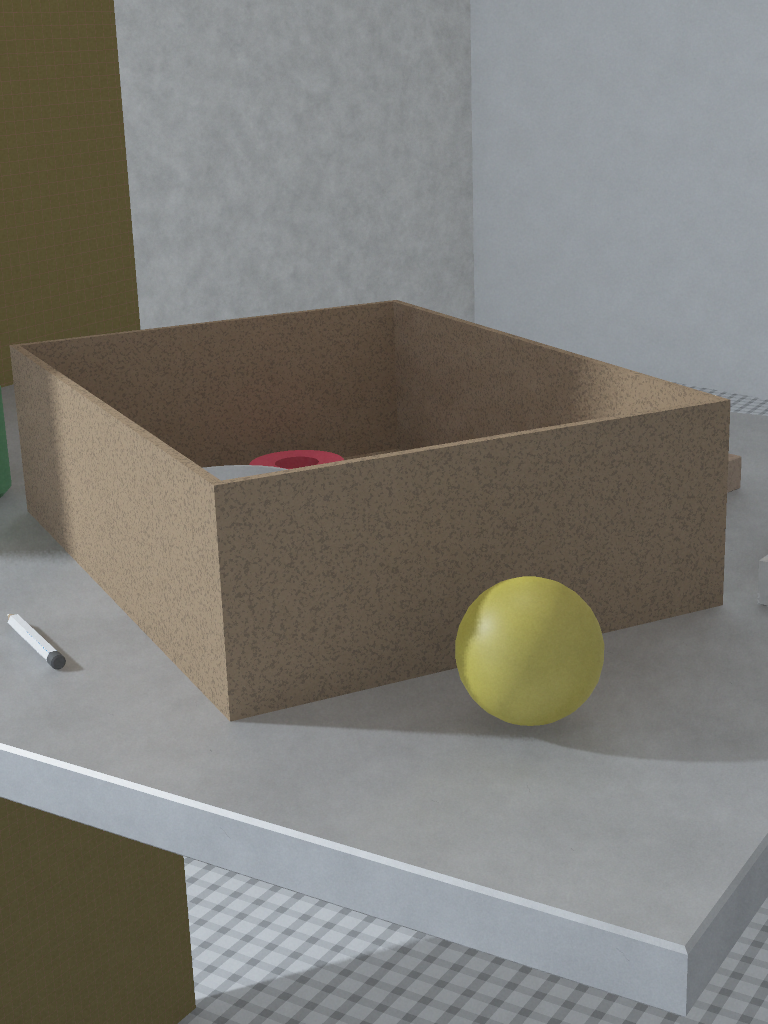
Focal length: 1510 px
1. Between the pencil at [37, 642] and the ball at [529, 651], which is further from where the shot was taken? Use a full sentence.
Comparing how far the ball at [529, 651] and the pencil at [37, 642] are from the camera, the farther is the pencil.
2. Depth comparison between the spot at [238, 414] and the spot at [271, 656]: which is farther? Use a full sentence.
Checking the spot at [238, 414] against the spot at [271, 656], the farther from the camera turns out to be the spot at [238, 414].
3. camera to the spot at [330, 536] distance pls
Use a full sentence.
The spot at [330, 536] lies at roughly 28.9 inches from the camera.
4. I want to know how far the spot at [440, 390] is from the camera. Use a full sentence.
From where the picture was taken, the spot at [440, 390] is about 43.9 inches away.
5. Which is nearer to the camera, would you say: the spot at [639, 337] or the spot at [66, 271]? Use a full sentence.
Of the spot at [639, 337] and the spot at [66, 271], the one in front from the camera's view is the spot at [66, 271].
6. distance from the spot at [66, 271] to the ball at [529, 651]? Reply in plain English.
Straight-line distance, the spot at [66, 271] to the ball at [529, 651]: 38.3 inches.
